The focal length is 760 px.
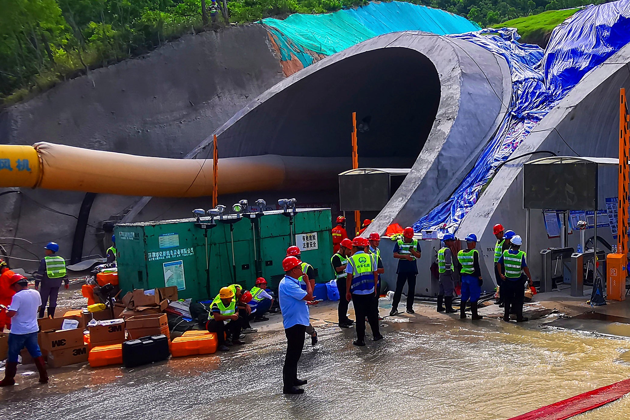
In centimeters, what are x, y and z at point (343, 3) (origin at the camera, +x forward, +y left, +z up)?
(5760, -247, 1485)

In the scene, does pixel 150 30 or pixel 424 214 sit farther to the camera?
pixel 150 30

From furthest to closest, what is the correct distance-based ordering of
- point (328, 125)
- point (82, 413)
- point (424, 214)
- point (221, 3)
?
1. point (221, 3)
2. point (328, 125)
3. point (424, 214)
4. point (82, 413)

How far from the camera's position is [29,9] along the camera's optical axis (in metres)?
36.3

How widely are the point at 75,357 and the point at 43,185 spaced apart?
10.3 m

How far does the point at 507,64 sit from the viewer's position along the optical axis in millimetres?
23823

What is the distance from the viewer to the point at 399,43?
24246 mm

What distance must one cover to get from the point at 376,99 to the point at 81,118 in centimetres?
1142

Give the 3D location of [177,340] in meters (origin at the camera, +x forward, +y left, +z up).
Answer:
(12.78, 2.11, -2.11)

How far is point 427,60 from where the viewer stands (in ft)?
84.0

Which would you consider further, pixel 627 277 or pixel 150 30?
pixel 150 30

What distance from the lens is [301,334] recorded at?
380 inches

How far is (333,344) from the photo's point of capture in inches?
500

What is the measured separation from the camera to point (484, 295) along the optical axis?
16.5 metres

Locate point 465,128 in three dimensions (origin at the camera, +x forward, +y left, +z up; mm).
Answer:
(21149, -4249, 2304)

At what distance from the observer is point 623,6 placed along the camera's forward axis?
21598 mm

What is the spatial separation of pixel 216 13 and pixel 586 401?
38.2 m

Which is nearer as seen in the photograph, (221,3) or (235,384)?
(235,384)

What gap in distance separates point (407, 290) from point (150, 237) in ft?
17.1

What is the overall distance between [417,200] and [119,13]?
2864 centimetres

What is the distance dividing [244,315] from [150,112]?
68.3 feet

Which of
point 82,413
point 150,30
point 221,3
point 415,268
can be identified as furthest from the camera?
point 221,3

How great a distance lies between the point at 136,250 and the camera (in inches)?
612
